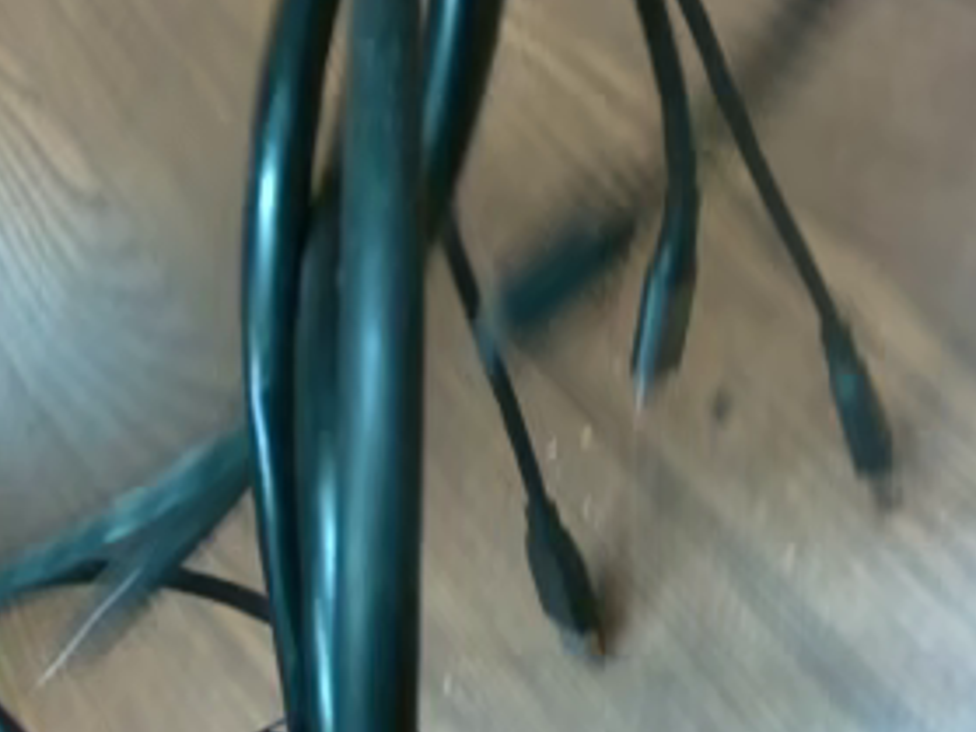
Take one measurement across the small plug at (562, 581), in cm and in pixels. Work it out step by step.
True size ≈ 4.5 cm
Opposite edges: (531, 503), (592, 656)
Size in the image = √((592 − 531)² + (656 − 503)²) = 165 px
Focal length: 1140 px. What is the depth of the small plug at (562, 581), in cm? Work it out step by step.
Depth = focal length × true size ÷ size in the image = 1140 × 4.5 ÷ 165 = 31.1 cm
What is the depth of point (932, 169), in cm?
28.5
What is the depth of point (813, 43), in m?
0.313
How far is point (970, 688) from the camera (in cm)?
24.9
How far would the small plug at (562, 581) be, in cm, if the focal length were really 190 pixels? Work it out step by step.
Depth = focal length × true size ÷ size in the image = 190 × 4.5 ÷ 165 = 5.2 cm
